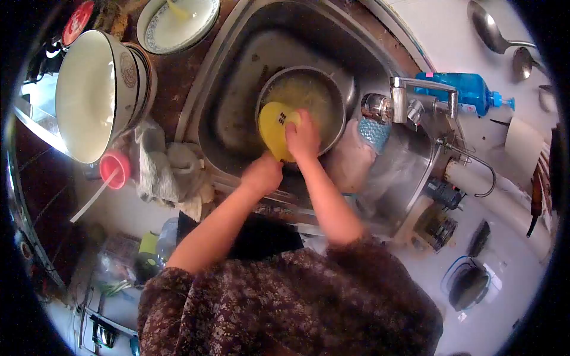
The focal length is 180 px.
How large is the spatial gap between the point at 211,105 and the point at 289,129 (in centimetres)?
20.3

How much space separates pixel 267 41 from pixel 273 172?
353mm

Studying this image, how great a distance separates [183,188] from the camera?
0.269 metres

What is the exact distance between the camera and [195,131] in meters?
0.278

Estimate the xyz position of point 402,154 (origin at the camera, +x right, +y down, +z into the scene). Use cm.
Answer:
(42.8, -5.3, 56.6)

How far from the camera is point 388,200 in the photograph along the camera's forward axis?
595mm

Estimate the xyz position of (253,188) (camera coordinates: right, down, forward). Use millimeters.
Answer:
(-52, 31, 291)

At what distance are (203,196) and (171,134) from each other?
0.123 meters

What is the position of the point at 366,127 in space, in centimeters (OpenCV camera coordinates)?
(20.1, -10.3, 41.0)

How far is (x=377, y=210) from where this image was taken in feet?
1.994

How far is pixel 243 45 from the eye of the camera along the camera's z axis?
37.7 centimetres

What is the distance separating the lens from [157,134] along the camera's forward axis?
23.3cm

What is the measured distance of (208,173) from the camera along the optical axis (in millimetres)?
301

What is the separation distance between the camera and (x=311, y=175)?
0.357 meters

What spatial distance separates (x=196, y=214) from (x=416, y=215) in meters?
0.720

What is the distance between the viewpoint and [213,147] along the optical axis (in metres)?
0.439

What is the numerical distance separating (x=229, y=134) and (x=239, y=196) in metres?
0.233

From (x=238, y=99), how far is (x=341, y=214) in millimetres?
364
